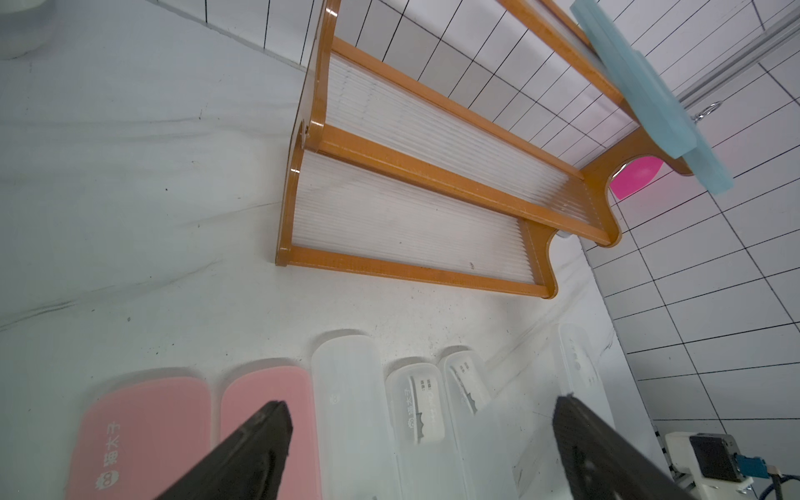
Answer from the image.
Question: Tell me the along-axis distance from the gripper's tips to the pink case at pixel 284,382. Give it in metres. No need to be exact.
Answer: ~0.12 metres

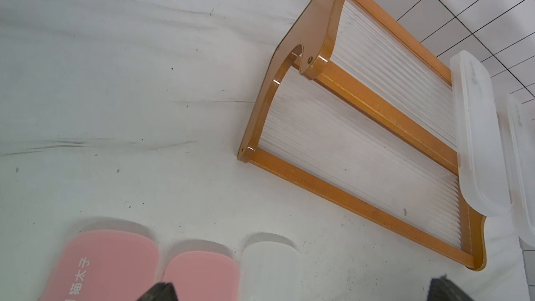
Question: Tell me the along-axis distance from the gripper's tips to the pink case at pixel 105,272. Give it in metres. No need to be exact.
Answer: ~0.10 metres

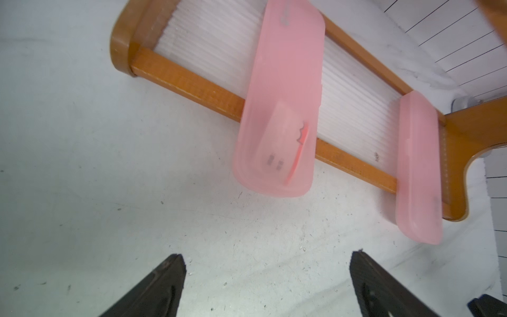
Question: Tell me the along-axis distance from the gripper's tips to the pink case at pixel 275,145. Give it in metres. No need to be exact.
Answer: ~0.08 metres

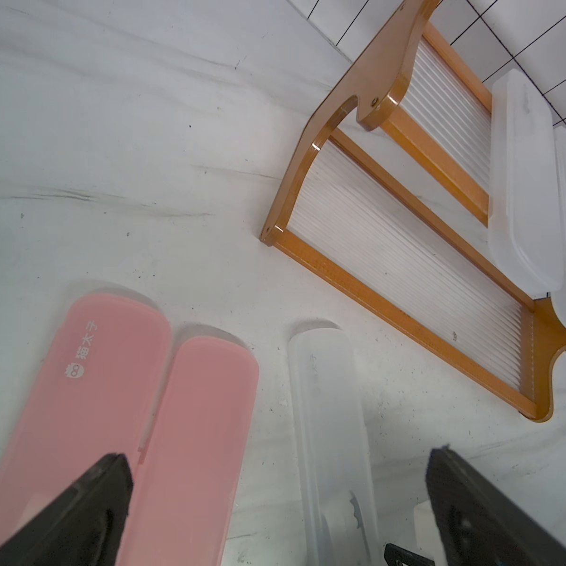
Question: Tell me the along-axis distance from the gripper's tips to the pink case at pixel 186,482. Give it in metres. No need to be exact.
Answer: ~0.09 metres

